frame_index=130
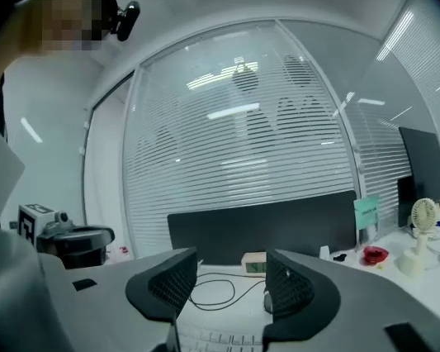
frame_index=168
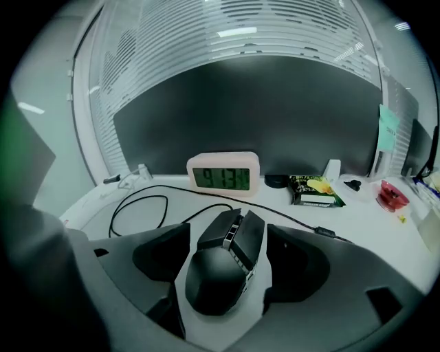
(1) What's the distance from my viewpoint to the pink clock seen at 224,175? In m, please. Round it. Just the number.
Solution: 0.18
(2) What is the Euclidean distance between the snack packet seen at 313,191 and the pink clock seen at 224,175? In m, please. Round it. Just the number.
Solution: 0.16
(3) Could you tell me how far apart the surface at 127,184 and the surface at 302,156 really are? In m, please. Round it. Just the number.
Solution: 0.54
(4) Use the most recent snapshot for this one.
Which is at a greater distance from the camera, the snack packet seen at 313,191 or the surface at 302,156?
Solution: surface at 302,156
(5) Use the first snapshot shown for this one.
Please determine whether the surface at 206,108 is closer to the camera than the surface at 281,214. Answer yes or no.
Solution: No
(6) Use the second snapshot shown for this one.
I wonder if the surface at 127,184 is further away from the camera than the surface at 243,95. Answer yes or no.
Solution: Yes
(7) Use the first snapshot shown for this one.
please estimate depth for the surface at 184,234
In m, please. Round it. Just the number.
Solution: 0.50
